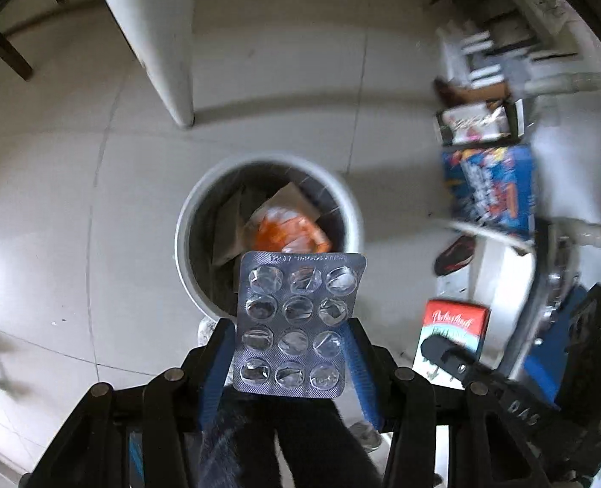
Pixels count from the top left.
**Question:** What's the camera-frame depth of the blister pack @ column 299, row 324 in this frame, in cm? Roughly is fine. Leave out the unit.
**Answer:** 13

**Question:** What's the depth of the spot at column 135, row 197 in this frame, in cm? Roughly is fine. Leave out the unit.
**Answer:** 48

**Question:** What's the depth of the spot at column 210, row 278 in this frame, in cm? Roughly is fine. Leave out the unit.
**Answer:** 37

